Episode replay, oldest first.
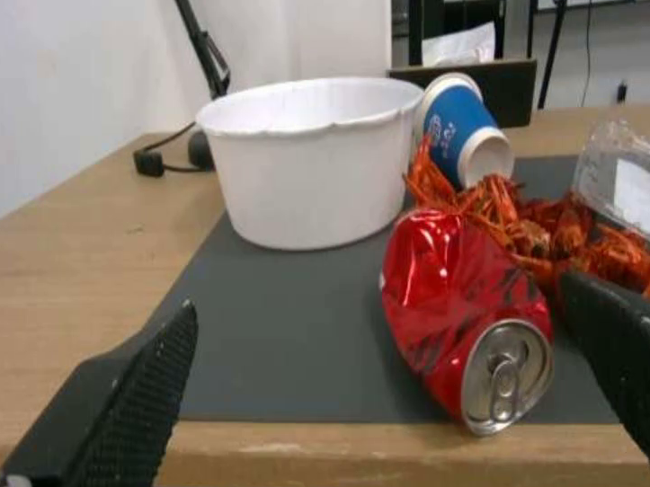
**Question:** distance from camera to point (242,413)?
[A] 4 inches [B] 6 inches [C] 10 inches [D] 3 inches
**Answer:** C

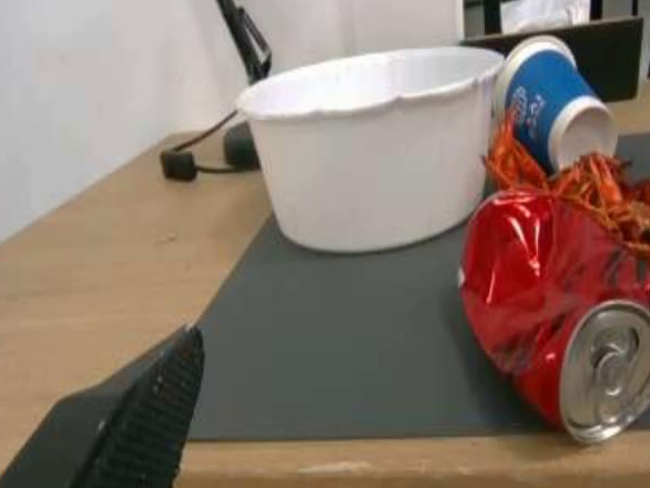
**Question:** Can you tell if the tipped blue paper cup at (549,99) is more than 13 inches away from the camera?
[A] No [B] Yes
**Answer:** B

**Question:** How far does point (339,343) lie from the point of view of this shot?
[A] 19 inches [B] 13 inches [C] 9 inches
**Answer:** B

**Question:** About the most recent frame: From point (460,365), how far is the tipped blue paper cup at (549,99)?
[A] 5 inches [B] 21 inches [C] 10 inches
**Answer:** C

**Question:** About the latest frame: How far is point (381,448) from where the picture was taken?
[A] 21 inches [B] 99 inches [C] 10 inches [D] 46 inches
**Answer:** C

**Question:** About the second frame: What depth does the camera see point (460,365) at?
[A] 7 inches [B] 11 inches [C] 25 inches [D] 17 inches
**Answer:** B

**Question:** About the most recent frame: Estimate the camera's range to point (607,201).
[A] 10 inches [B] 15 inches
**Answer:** B

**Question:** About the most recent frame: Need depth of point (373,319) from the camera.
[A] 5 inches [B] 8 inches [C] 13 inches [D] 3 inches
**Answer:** C

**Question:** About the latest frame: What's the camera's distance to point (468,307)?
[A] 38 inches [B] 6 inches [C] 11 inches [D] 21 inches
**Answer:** C

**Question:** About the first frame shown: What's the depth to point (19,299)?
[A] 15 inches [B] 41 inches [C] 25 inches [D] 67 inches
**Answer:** A

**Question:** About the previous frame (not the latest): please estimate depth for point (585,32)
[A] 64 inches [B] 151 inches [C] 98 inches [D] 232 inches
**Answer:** C

